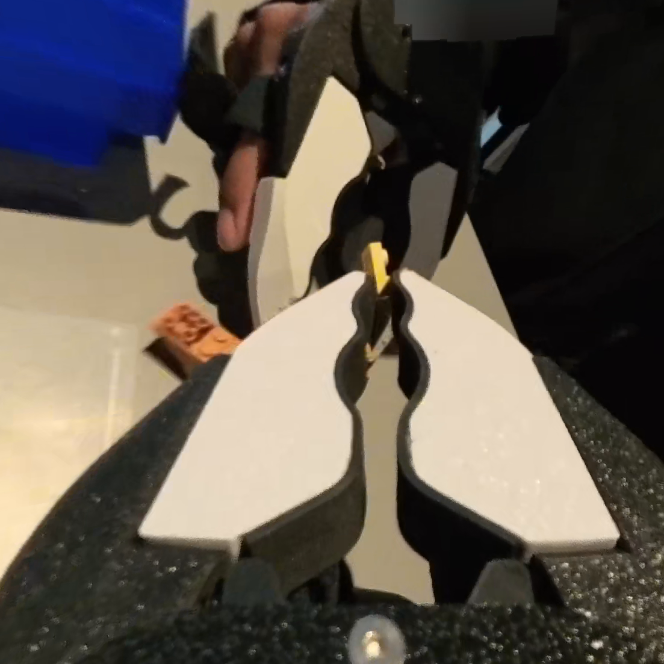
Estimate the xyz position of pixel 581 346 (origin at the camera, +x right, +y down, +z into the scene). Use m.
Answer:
(0.169, 0.009, 0.308)

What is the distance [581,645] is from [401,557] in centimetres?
15.6

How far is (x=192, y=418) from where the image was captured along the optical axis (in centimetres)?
8.4

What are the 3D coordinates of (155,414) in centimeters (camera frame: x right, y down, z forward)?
(-2.9, 1.4, 8.5)

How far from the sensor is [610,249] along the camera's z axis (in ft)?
0.929

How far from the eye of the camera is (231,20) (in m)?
0.333

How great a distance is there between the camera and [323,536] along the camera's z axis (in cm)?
7.2

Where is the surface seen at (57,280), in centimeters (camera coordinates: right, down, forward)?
(-9.4, -1.9, 18.0)

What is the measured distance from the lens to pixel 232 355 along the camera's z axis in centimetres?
9.7

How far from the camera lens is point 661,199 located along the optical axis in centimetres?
25.9

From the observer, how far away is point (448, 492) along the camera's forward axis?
6.8 centimetres

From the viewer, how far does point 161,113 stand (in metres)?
0.187

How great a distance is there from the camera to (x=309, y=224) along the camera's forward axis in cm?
17.2
